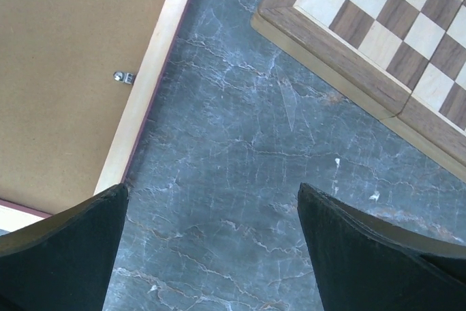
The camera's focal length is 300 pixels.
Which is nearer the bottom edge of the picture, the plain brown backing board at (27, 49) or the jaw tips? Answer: The jaw tips are nearer the bottom of the picture than the plain brown backing board at (27, 49).
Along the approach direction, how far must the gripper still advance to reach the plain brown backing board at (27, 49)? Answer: 113 mm ahead.
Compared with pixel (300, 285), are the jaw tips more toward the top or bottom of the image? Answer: The jaw tips are nearer the top of the image than pixel (300, 285).
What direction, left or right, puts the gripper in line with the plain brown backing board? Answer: Left, that's it.
